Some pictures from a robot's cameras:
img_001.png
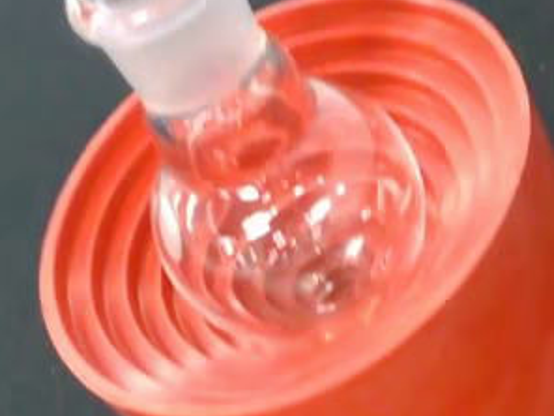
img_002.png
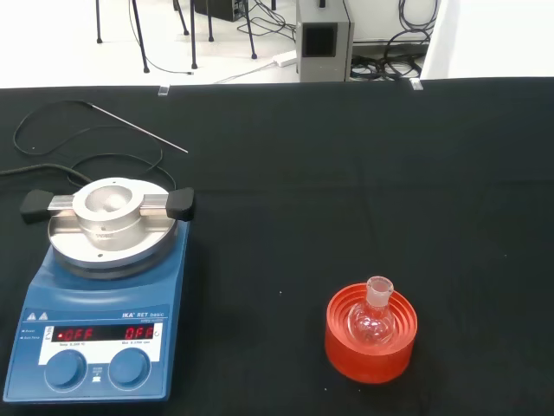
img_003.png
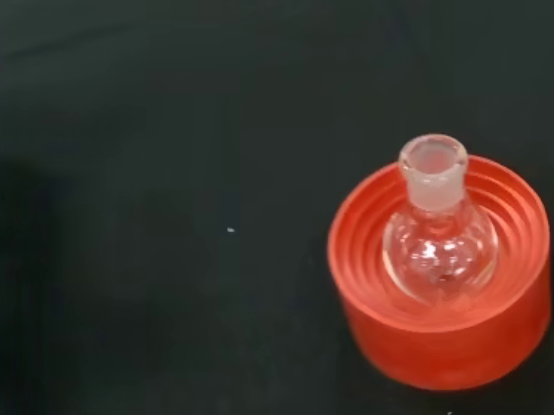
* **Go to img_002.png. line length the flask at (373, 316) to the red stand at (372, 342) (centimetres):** 2.6
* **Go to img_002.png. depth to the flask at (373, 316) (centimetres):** 55.0
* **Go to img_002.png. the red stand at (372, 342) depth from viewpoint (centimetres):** 55.0
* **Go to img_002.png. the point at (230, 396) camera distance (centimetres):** 54.2
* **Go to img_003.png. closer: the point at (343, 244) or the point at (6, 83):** point at (343, 244)
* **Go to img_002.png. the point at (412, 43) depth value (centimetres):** 282.6
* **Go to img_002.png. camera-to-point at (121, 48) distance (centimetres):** 290.3
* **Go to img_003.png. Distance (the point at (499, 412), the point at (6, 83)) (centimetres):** 38.4
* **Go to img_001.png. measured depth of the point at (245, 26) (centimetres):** 18.3
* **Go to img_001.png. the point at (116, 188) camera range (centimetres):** 22.8
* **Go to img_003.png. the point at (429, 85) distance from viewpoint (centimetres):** 51.0
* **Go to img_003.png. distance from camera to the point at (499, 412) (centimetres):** 37.8
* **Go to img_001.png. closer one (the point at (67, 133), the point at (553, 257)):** point at (553, 257)
